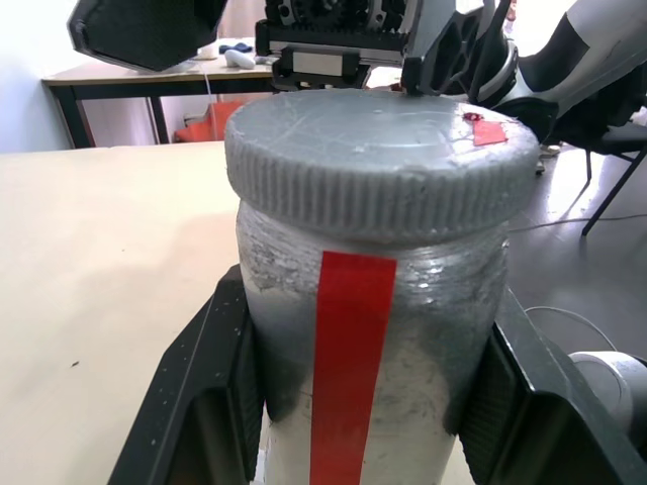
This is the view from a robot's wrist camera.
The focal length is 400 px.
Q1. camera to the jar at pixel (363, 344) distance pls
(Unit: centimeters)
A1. 5.8 centimeters.

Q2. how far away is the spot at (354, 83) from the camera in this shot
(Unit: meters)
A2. 0.150 meters.

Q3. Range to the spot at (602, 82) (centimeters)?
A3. 30.4 centimeters.

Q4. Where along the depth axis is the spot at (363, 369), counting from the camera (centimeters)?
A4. 6.0 centimeters.

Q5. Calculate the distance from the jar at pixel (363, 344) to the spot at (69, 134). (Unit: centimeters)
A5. 118.9 centimeters.

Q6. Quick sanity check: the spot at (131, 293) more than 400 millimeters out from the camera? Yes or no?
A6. No.

